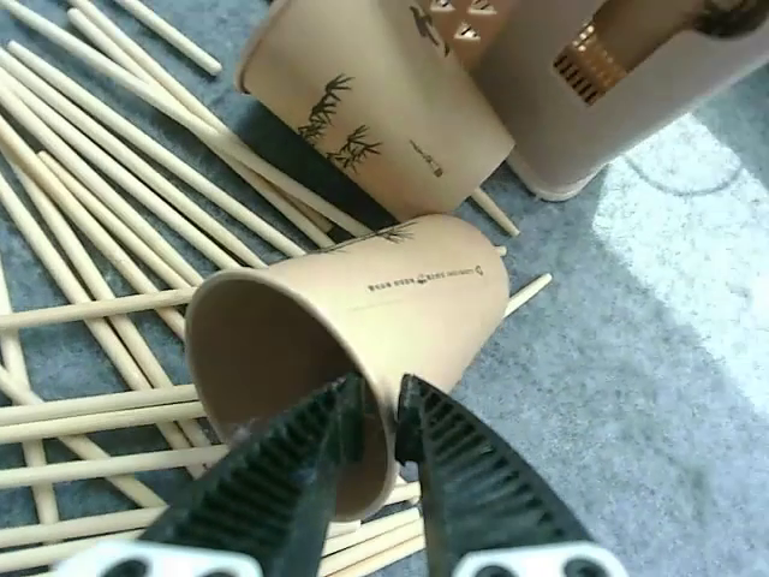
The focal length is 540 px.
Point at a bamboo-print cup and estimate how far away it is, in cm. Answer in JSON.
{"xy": [358, 75], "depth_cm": 17.3}
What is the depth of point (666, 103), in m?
0.18
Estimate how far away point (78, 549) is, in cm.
17.5
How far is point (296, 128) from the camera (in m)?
0.19
